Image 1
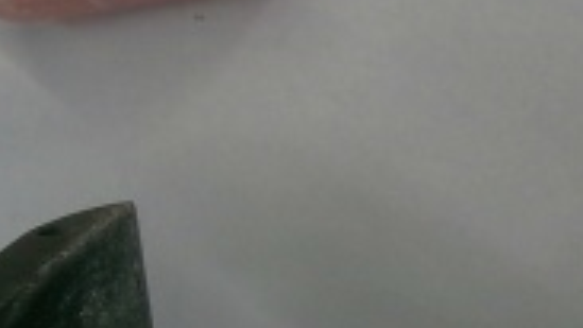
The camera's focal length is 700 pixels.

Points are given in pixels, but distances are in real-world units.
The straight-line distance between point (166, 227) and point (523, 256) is 59 millimeters.
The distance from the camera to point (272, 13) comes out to 120 millimeters.
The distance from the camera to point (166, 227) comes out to 120 millimeters.
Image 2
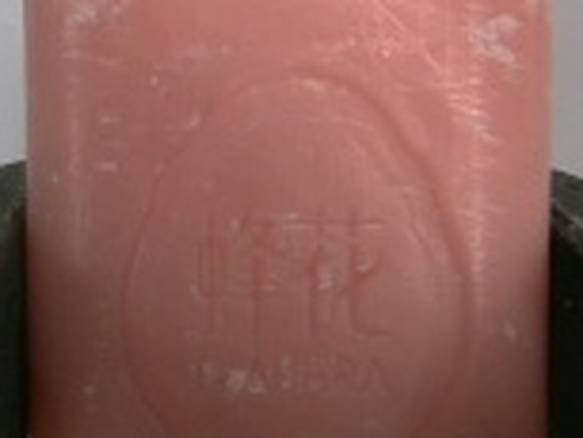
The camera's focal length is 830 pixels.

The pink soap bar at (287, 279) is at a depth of 77 millimeters.
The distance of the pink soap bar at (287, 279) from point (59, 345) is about 23 millimeters.
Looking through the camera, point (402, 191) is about 78 millimeters away.
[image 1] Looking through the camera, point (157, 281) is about 120 millimeters away.
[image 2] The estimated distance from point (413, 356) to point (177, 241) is 24 millimeters.
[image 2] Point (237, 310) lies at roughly 78 millimeters from the camera.
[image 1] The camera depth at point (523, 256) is 107 millimeters.
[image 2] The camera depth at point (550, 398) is 87 millimeters.
